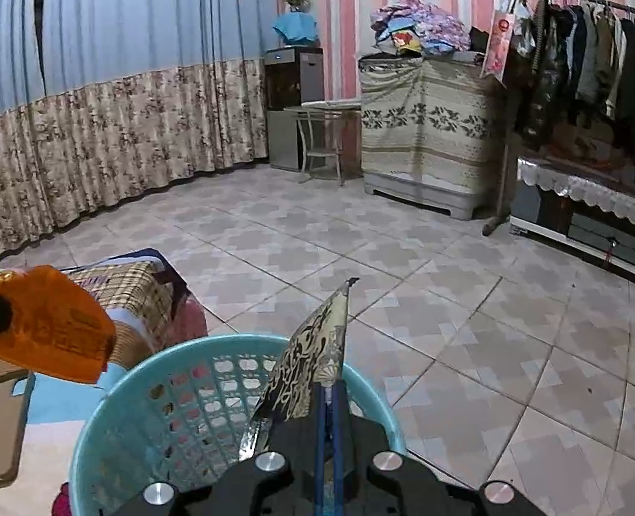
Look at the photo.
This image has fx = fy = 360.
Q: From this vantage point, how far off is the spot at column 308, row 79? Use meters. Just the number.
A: 2.57
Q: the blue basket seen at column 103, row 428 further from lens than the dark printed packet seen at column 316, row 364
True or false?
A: true
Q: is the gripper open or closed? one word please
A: closed
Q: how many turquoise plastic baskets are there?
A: just one
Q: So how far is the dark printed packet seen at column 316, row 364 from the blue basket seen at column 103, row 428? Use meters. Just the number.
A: 0.21
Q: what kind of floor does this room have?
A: grey patterned tiles
